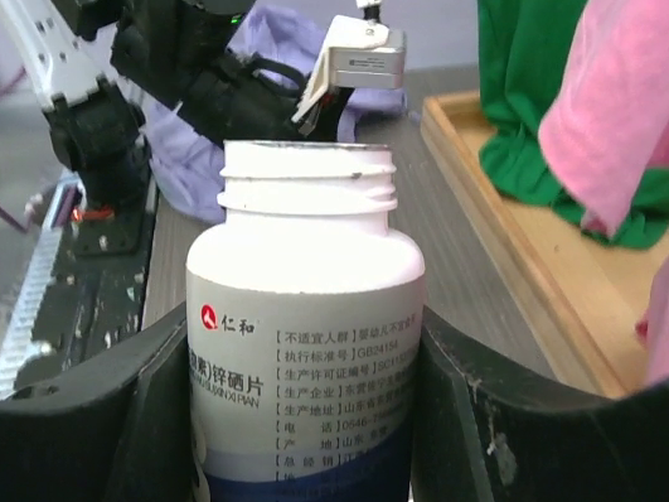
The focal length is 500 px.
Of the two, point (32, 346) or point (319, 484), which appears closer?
point (319, 484)

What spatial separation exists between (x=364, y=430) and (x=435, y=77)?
76.6 cm

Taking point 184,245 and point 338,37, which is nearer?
point 338,37

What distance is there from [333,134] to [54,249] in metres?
0.36

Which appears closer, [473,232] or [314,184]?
[314,184]

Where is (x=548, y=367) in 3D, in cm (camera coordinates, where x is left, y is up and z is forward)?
(-18.6, -10.1, 43.8)

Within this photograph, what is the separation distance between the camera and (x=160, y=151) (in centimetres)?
59.6

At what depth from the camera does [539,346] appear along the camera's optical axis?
0.45 meters

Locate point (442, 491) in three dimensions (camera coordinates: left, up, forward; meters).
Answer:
(-0.019, -0.043, 0.089)

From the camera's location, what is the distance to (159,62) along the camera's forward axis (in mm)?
280

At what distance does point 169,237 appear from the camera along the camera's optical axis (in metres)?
0.55

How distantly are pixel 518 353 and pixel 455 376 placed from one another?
398 millimetres

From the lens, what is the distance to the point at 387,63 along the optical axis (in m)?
0.28

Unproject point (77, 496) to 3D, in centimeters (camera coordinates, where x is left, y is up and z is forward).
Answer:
(3.4, -3.2, 6.4)

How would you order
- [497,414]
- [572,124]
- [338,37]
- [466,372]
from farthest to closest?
[338,37] > [572,124] > [466,372] > [497,414]

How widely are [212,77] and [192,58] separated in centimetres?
2.3

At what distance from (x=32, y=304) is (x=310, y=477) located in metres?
0.50

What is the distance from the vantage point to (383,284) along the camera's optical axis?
0.09m

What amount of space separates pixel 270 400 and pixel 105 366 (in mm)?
30

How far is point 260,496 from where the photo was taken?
94mm

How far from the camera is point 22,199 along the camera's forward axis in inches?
23.49

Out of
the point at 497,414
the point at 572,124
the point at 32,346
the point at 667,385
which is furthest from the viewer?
the point at 32,346

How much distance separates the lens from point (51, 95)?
0.45 m
